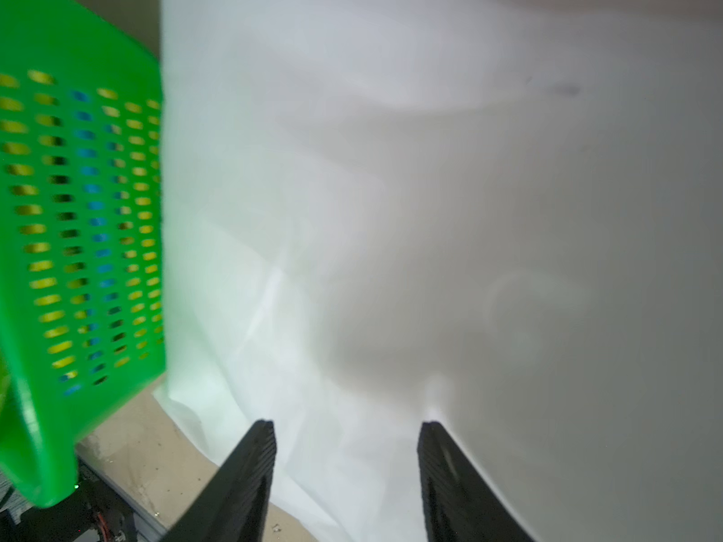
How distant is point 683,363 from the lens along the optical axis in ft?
0.353

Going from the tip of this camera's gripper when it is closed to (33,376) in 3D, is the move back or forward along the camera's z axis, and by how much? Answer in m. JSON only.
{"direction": "forward", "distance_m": 0.045}

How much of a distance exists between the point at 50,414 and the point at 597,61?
0.897 feet

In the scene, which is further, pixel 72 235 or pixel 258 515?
pixel 72 235

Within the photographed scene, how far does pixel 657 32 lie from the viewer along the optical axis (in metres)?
0.093

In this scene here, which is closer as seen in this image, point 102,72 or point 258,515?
point 258,515

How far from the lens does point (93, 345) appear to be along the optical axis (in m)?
0.166

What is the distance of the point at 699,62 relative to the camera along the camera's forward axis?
9.1cm

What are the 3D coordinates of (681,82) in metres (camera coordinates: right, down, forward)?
(0.093, -0.051, 0.093)

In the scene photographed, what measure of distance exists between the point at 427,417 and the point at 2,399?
0.237m

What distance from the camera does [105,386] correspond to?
0.175 meters

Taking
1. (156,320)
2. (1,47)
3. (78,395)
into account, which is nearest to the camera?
(1,47)

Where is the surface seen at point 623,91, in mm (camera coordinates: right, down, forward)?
(81, -52, 98)

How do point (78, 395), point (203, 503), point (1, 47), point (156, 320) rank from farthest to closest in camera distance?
point (156, 320) > point (78, 395) > point (1, 47) > point (203, 503)

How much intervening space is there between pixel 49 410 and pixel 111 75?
0.163 metres

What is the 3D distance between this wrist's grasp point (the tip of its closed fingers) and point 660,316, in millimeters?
111

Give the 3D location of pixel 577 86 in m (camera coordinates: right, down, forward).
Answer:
(0.070, -0.056, 0.102)

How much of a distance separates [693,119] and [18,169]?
0.248m

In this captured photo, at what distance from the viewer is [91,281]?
16.0 centimetres

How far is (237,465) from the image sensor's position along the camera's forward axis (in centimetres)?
7.3

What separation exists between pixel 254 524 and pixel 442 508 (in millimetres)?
50

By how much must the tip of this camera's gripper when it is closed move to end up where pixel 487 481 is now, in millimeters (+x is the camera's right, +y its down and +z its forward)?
(64, 43, 53)

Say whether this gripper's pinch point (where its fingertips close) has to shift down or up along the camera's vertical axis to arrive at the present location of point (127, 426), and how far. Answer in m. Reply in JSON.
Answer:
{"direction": "down", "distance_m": 0.113}

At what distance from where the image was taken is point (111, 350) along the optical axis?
0.575 ft

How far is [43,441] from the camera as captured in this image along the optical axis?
0.486 feet

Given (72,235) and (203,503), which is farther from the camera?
(72,235)

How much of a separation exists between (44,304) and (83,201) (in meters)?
0.051
